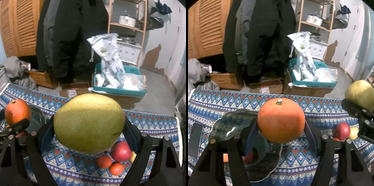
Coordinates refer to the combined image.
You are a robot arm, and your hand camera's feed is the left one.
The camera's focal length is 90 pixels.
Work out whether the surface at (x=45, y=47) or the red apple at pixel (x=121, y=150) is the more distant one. surface at (x=45, y=47)
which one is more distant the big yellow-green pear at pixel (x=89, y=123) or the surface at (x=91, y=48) surface at (x=91, y=48)
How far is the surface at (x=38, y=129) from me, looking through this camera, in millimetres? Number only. 287
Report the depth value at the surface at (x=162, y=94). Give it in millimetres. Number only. 1017
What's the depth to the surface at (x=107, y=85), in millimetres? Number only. 563
